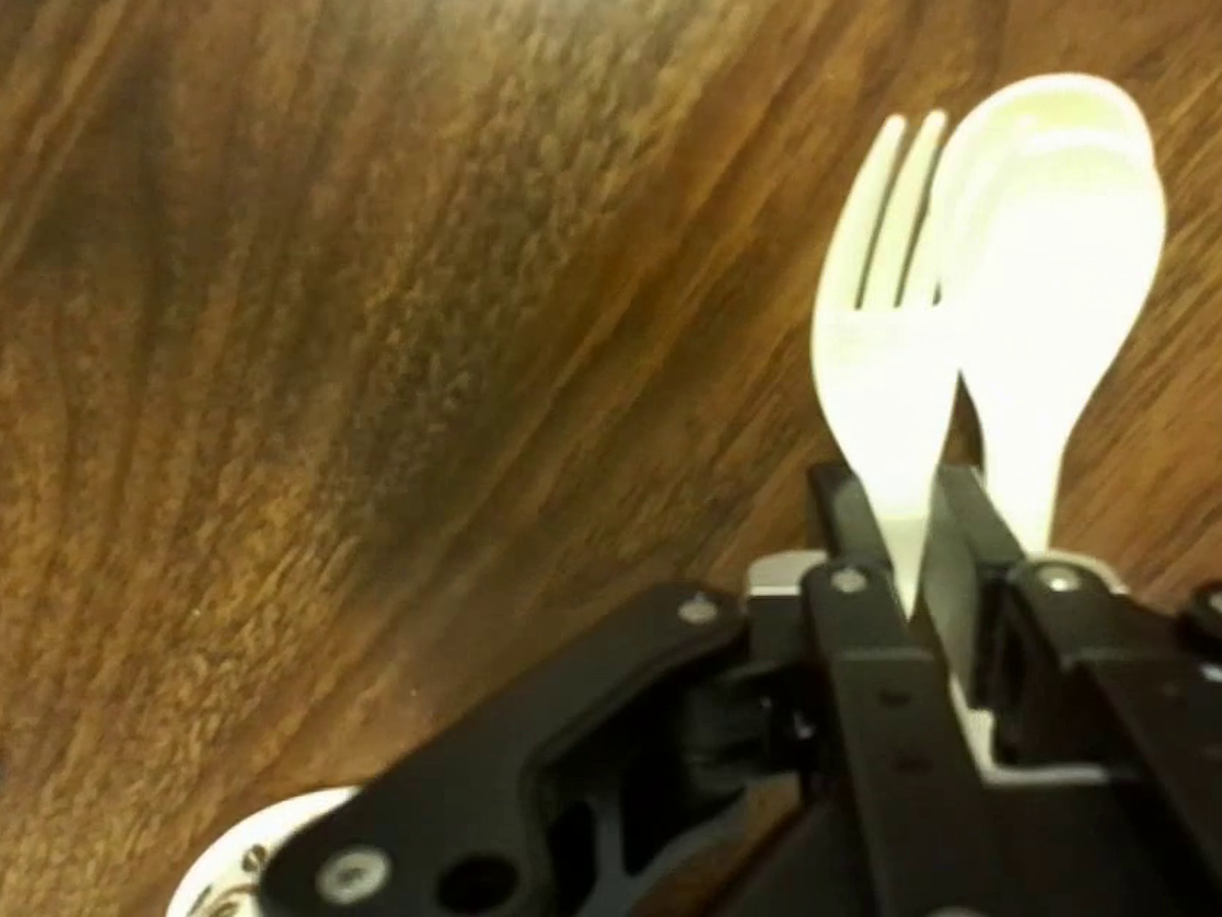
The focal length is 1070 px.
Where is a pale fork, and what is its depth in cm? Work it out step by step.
Pixel: (882, 372)
Opposite edges: (813, 368), (957, 361)
Apparent size = sqrt((957 - 813)^2 + (368 - 361)^2) = 144 px
Real size: about 2.5 cm
Depth = focal length * real size / apparent size = 1070 * 2.5 / 144 = 18.6 cm
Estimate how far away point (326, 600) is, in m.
0.207
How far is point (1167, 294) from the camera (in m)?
0.196
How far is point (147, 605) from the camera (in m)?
0.205
